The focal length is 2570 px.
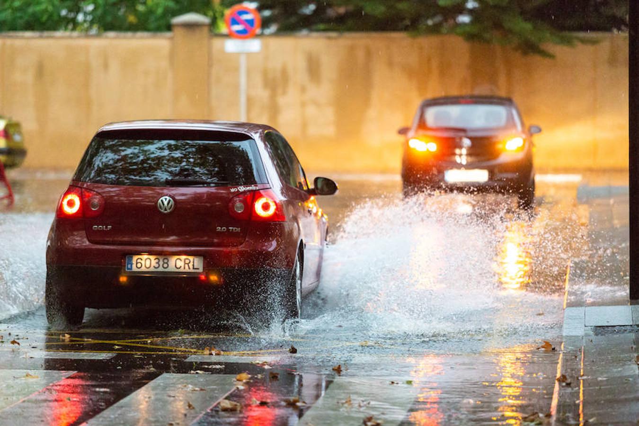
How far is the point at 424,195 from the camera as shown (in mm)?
33937

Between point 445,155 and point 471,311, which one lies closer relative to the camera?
point 471,311

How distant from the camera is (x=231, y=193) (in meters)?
16.3

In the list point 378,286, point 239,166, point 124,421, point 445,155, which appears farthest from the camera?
point 445,155

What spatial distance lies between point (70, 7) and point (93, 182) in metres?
46.8

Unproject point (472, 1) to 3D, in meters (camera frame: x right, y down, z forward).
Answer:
(3.00, -4.16, 50.50)

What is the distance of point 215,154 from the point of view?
16.6 m

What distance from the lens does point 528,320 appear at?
17.5 meters

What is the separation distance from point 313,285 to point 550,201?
18187mm

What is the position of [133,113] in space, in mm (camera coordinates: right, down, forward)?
(-3974, -2132, 55062)

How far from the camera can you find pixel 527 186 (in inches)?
1314

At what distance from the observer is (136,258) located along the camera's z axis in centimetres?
1620

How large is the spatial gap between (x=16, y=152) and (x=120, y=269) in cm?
2929

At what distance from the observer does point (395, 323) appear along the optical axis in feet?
56.2

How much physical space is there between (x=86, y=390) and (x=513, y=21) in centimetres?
3881

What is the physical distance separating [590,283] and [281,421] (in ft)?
32.3

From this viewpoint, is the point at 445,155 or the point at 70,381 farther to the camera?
the point at 445,155

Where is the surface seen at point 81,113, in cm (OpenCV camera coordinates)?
(-511, -213, 5531)

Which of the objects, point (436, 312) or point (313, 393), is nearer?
point (313, 393)

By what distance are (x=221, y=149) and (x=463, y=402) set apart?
4.90m

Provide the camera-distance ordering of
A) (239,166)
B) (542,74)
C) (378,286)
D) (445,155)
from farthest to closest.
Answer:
(542,74) > (445,155) > (378,286) > (239,166)

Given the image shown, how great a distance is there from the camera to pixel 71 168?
54781 millimetres

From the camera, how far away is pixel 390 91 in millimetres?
53906
